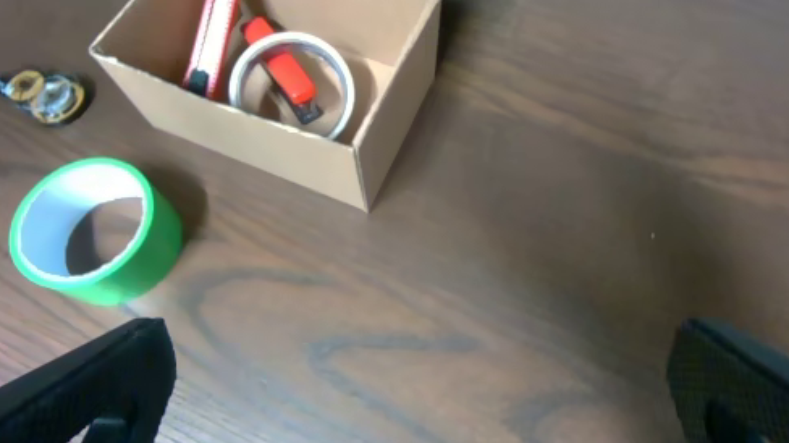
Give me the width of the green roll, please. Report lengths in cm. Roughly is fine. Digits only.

10

